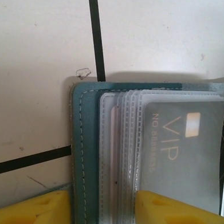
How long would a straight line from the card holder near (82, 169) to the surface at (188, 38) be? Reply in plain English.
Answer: The distance is about 8.6 cm.
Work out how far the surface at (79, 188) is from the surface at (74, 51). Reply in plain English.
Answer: About 5.5 cm.
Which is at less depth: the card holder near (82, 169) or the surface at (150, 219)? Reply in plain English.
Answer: That would be the surface at (150, 219).
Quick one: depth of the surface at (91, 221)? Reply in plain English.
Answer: It's roughly 9.3 cm from the lens.
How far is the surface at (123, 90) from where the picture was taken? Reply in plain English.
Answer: It's about 9.7 cm away.
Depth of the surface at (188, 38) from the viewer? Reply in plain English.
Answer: Estimated at 12.1 cm.
